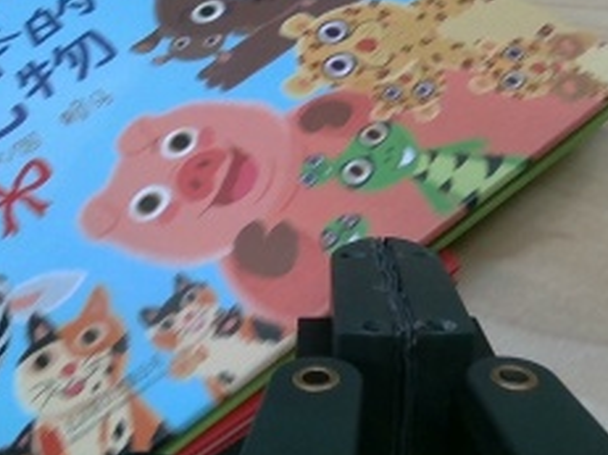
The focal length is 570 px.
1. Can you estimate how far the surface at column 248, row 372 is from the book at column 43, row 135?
approximately 3.7 inches
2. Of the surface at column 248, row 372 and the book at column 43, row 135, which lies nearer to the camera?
the surface at column 248, row 372
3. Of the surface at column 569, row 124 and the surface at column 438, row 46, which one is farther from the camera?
the surface at column 438, row 46
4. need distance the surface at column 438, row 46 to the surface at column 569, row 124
approximately 1.6 inches
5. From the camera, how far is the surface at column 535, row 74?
approximately 5.1 inches
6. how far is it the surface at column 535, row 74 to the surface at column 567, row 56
approximately 0.4 inches
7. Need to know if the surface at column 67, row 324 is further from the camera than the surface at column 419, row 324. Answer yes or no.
yes
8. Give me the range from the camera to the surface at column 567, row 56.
approximately 5.1 inches
